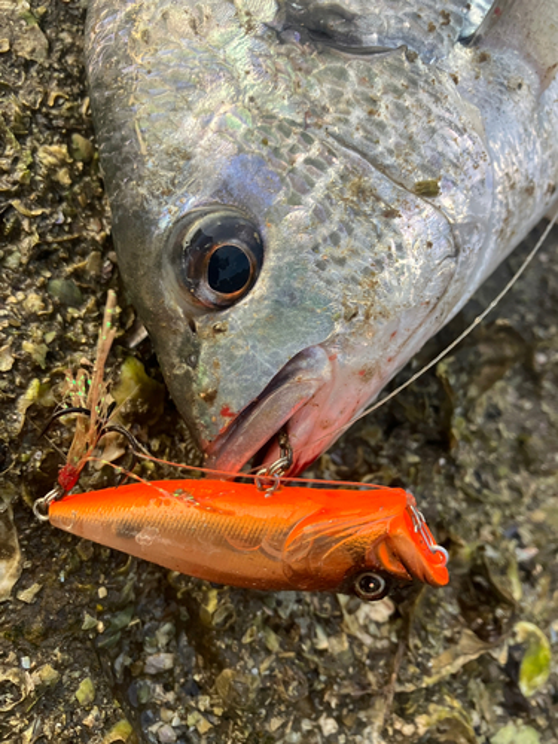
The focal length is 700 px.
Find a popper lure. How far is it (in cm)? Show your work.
Position in the image: (249, 521)
Endpoints: (58, 476), (445, 566)
Apparent size = √((445 − 58)² + (566 − 476)²) = 397 px
Real size ≈ 6.7 cm
Distance from the camera = focal length × real size / apparent size = 700 × 6.7 / 397 = 11.8 cm
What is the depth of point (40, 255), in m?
0.140
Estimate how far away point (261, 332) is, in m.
0.121
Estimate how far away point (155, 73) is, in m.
0.125
